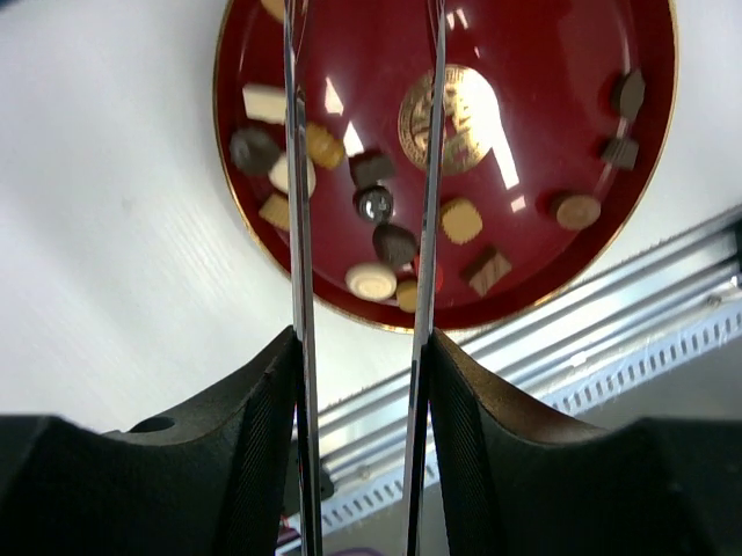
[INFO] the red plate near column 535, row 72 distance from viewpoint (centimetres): 30
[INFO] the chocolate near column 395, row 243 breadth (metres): 0.03
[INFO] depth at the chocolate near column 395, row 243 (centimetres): 32
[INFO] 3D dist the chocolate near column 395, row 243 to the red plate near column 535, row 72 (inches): 6
